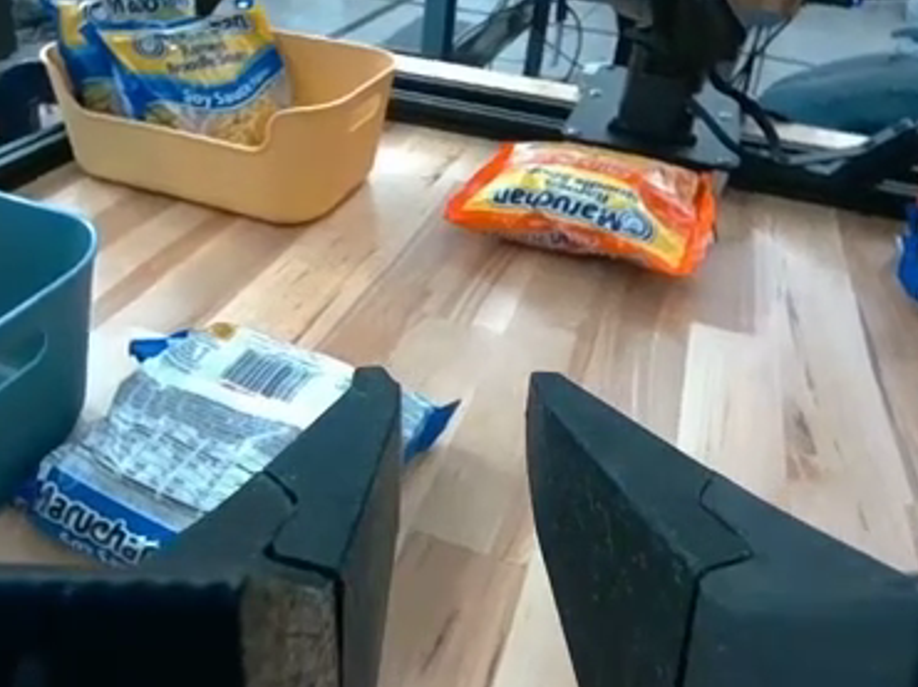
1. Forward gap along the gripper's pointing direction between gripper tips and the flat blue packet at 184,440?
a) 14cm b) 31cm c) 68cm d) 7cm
a
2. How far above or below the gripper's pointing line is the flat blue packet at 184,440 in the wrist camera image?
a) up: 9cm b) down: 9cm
b
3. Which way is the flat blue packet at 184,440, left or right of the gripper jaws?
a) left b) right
a
